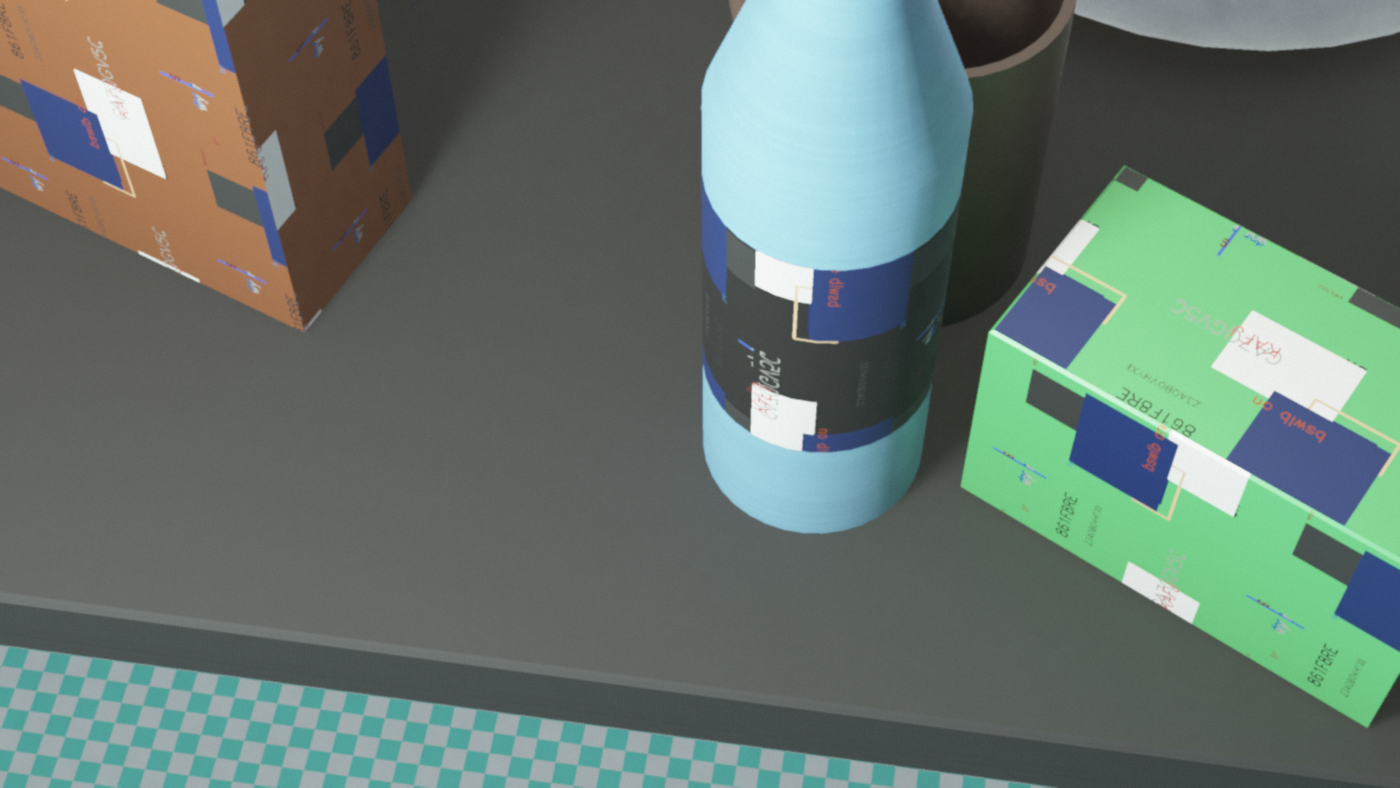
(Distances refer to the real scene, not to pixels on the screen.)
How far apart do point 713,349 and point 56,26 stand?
0.187 meters

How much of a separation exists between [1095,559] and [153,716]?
3.764ft

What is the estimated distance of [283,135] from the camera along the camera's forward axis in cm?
55.7

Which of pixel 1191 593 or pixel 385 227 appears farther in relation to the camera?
pixel 385 227

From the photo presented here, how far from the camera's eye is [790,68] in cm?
44.7

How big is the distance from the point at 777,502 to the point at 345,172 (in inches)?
5.92

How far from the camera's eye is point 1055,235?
632 mm

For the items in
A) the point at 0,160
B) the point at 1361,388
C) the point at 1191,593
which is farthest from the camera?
the point at 0,160

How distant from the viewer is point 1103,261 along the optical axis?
1.756 feet

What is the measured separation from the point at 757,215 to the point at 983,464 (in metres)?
0.126

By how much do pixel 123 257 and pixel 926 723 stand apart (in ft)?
0.882

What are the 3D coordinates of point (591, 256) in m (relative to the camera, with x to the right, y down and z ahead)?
(-0.031, -0.040, 0.629)

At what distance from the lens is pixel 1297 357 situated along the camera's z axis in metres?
0.519

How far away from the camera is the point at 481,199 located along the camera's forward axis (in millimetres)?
641

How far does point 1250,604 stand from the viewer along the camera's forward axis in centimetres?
53.7

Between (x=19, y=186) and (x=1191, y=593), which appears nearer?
(x=1191, y=593)

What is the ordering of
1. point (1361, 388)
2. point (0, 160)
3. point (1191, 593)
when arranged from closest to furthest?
point (1361, 388)
point (1191, 593)
point (0, 160)

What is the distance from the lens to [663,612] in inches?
22.17

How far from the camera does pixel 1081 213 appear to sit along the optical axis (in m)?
0.637

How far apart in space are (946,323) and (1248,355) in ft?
0.369

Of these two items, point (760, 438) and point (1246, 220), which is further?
point (1246, 220)

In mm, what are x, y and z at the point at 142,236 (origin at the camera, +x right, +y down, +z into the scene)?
(-159, -45, 619)

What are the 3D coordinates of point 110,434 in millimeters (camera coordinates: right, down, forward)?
(-162, 11, 595)
